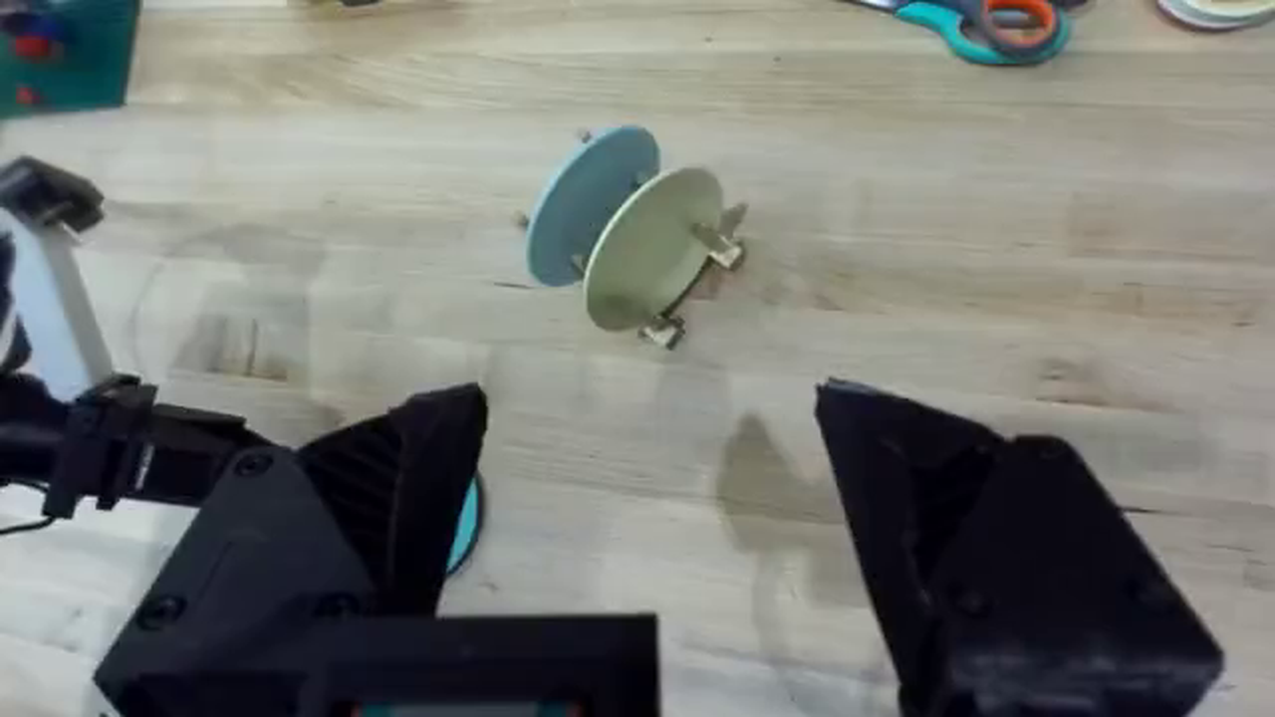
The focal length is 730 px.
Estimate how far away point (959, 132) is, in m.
0.47
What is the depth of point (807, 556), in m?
0.46
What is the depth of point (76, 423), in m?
0.38
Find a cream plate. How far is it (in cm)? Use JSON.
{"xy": [652, 247], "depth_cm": 43.9}
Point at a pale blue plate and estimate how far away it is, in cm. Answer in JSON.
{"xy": [588, 196], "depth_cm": 42.5}
